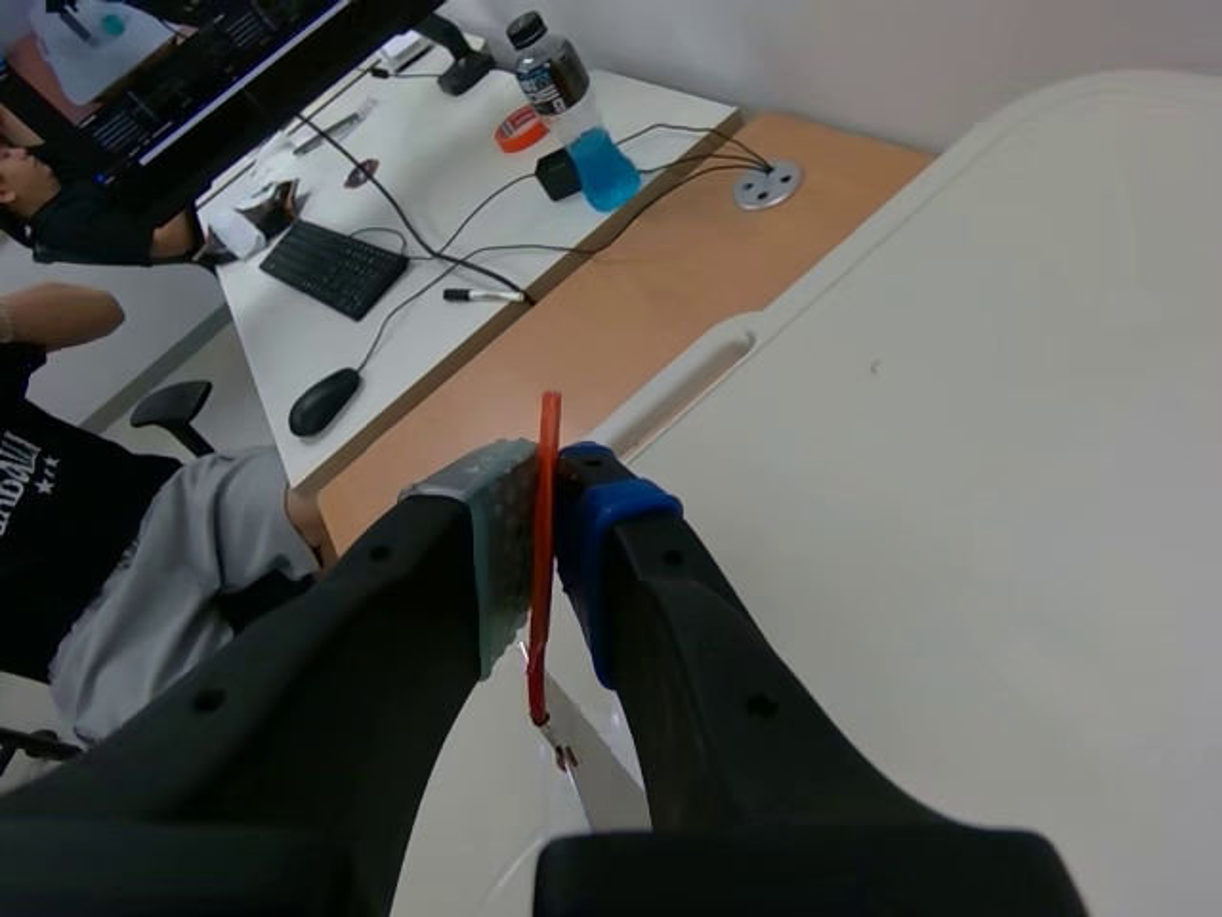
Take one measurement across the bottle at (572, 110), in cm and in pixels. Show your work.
Real size ≈ 5.6 cm
Endpoints: (548, 124), (593, 99)
Size in pixels = √((593 − 548)² + (124 − 99)²) = 51 px
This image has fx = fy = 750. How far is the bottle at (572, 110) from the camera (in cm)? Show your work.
Distance from the camera = focal length × real size / size in pixels = 750 × 5.6 / 51 = 82.4 cm
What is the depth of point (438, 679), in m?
0.094
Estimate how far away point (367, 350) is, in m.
0.957
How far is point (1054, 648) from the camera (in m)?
0.235
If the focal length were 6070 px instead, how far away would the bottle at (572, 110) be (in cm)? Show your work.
Distance from the camera = focal length × real size / size in pixels = 6070 × 5.6 / 51 = 666.5 cm
